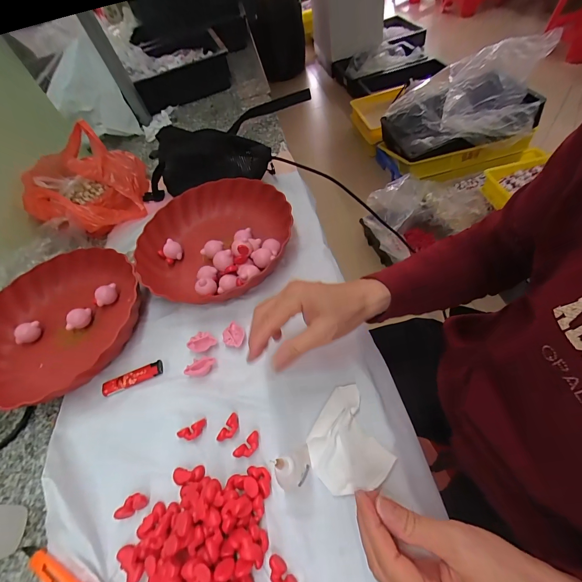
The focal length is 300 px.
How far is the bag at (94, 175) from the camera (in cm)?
55.3
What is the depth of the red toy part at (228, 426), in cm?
32.5
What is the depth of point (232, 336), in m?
0.384
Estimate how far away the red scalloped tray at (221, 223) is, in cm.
46.5
